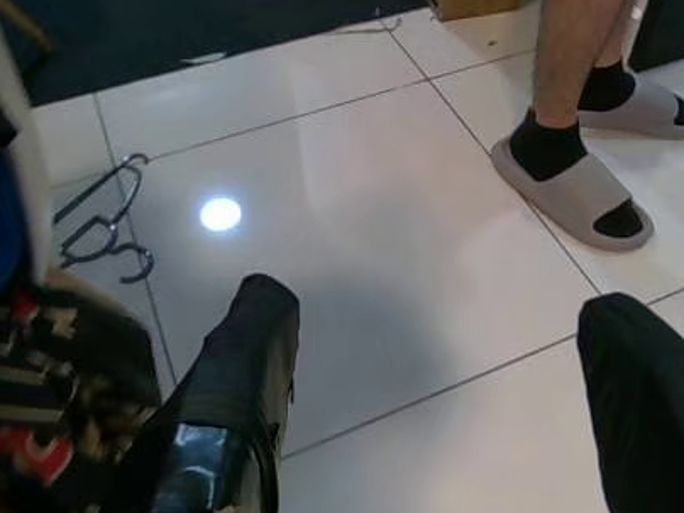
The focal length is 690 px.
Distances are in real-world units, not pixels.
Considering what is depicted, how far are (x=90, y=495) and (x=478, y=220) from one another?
79.1 centimetres

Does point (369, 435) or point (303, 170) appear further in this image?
point (303, 170)

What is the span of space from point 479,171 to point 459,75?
0.267 m

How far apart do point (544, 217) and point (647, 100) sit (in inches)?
11.72

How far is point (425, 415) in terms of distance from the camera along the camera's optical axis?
879 millimetres

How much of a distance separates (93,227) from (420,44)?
72.8 cm

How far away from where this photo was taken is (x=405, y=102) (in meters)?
1.272

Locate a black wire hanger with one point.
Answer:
[100,222]

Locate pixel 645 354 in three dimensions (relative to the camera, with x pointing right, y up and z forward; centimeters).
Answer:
(3.5, -1.1, 7.7)

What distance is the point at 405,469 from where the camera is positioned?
0.838m

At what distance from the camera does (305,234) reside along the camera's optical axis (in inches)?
42.60

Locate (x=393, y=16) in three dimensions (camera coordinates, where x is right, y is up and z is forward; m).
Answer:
(0.113, 0.515, 1.455)

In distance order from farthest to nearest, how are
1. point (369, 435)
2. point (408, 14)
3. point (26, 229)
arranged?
1. point (408, 14)
2. point (369, 435)
3. point (26, 229)

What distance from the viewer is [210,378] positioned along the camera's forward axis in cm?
7.6

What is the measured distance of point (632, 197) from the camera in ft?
3.569

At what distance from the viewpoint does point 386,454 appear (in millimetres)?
852

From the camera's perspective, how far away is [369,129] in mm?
1232

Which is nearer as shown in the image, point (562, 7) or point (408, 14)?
point (562, 7)
